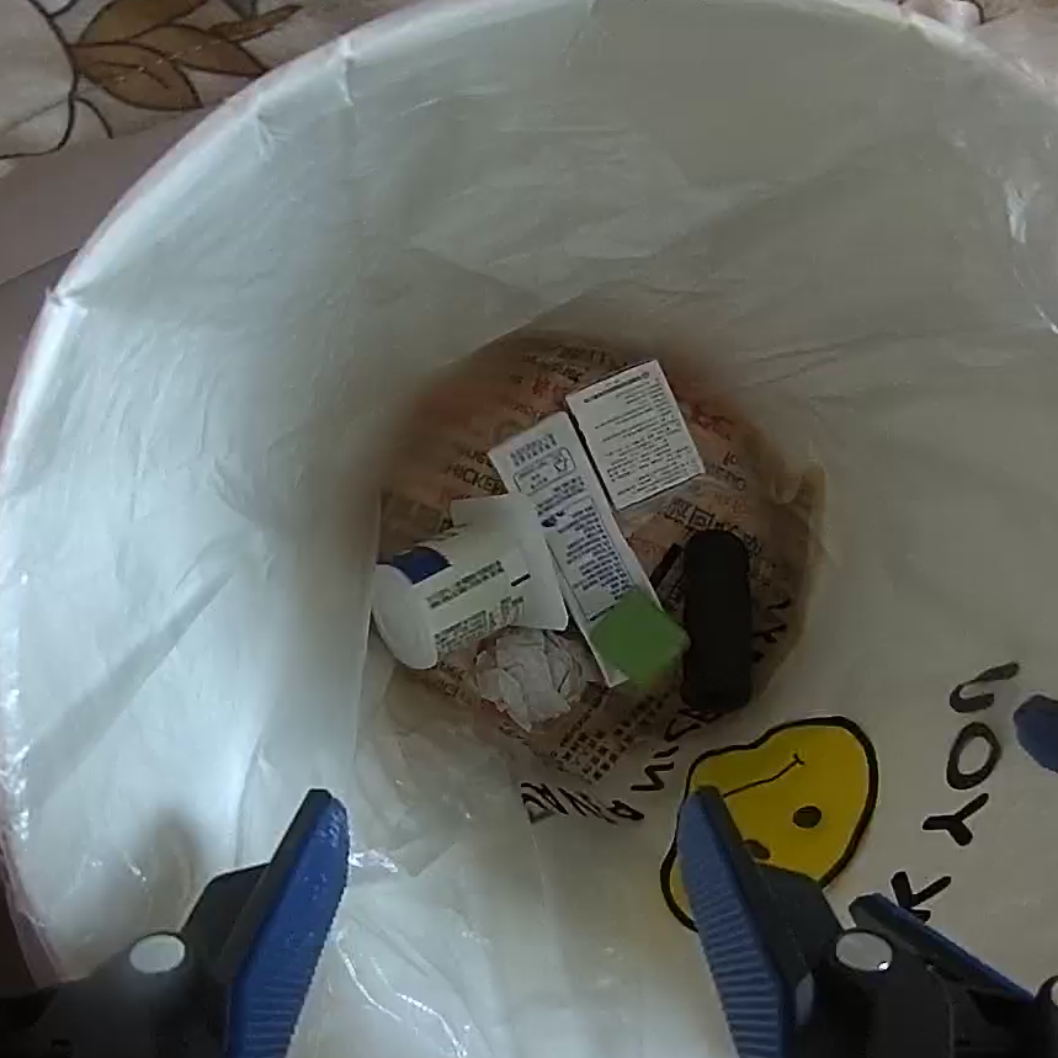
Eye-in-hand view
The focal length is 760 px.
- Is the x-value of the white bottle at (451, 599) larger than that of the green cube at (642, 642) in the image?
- No
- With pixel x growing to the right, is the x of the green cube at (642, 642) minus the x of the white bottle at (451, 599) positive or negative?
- Positive
